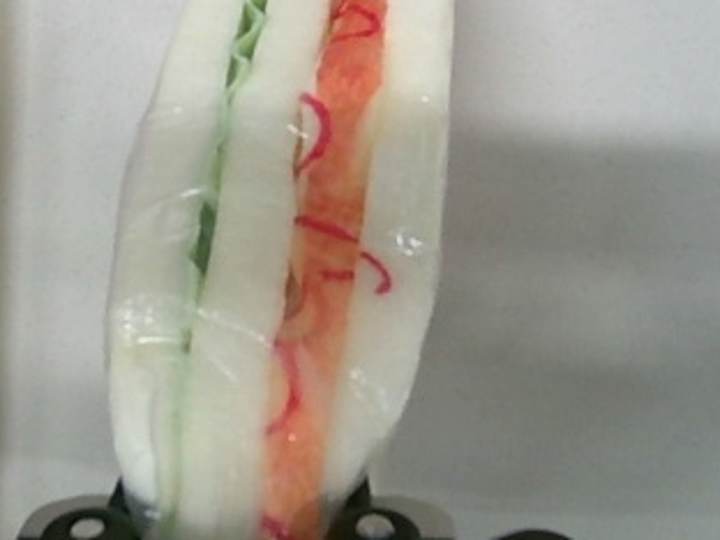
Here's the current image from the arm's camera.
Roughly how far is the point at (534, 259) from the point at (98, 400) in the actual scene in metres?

0.127

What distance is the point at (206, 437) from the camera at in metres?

0.127

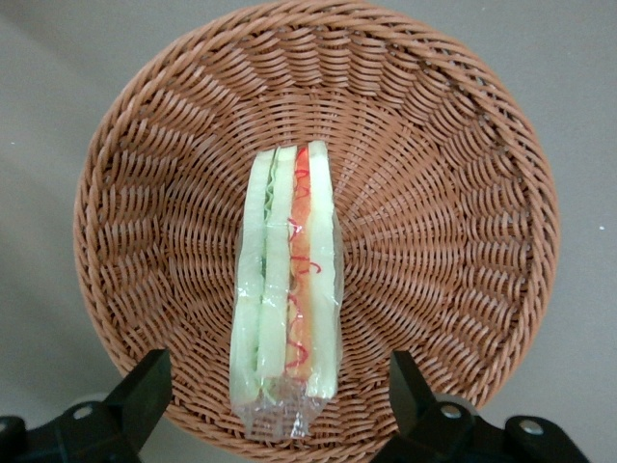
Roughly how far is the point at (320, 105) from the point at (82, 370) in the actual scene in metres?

0.288

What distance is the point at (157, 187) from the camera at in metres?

0.259

